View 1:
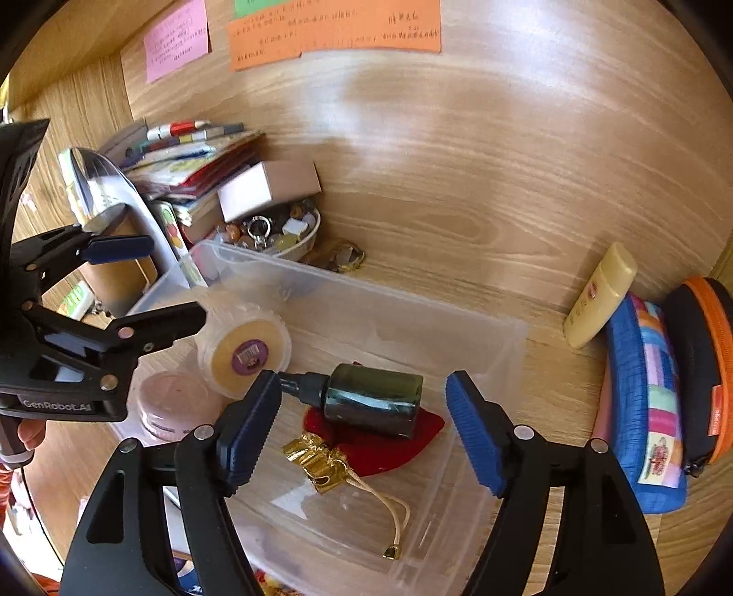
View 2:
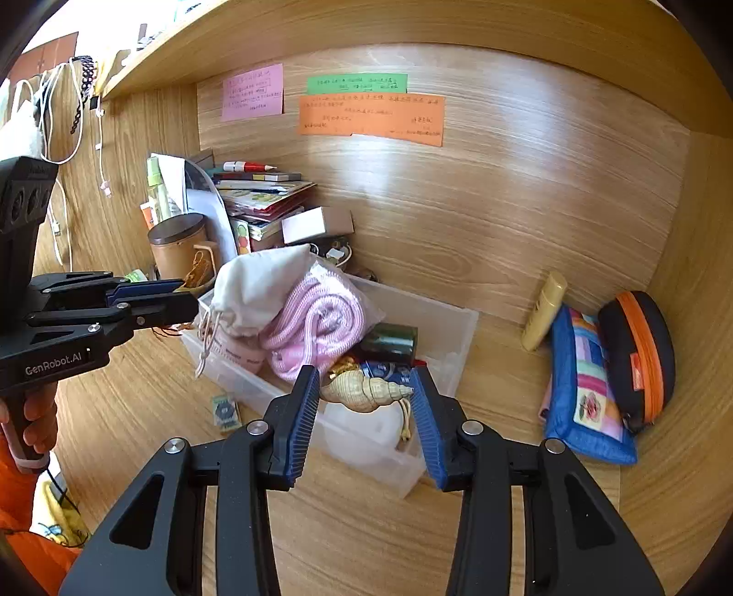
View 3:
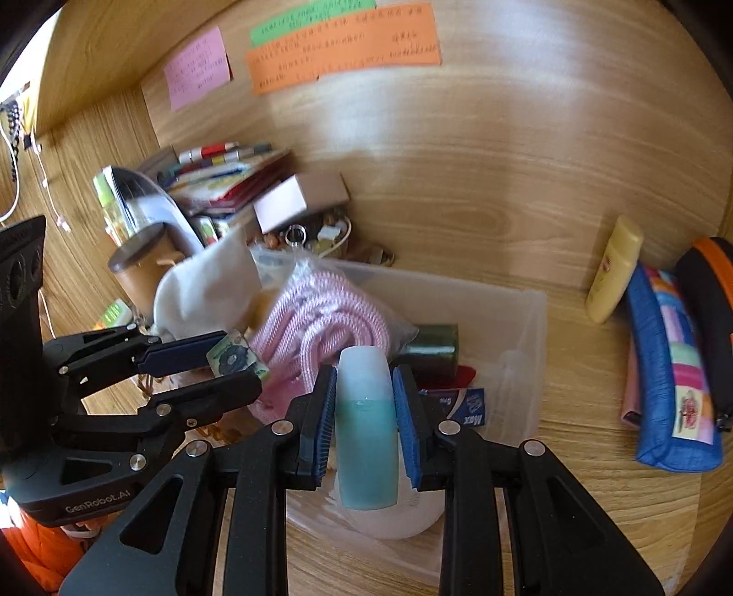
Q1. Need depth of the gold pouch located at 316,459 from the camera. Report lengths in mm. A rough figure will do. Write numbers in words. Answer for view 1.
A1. one hundred thirty-nine millimetres

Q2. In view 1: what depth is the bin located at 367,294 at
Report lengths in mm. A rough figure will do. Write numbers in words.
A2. one hundred seventy millimetres

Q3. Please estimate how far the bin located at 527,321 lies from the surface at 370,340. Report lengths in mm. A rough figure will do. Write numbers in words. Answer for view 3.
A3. one hundred two millimetres

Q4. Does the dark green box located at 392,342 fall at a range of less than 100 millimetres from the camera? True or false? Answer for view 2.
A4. false

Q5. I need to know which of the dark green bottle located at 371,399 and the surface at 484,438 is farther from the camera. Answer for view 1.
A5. the dark green bottle located at 371,399

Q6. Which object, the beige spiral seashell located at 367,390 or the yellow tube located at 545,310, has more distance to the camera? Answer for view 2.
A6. the yellow tube

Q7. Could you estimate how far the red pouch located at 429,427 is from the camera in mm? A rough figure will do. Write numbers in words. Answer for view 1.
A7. one hundred sixty-four millimetres

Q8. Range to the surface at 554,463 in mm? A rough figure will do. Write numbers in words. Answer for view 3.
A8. fifty-five millimetres

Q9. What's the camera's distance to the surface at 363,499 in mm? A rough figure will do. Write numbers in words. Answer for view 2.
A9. one hundred eighty-six millimetres

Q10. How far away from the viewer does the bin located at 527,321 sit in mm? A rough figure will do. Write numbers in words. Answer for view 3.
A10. one hundred sixty-one millimetres

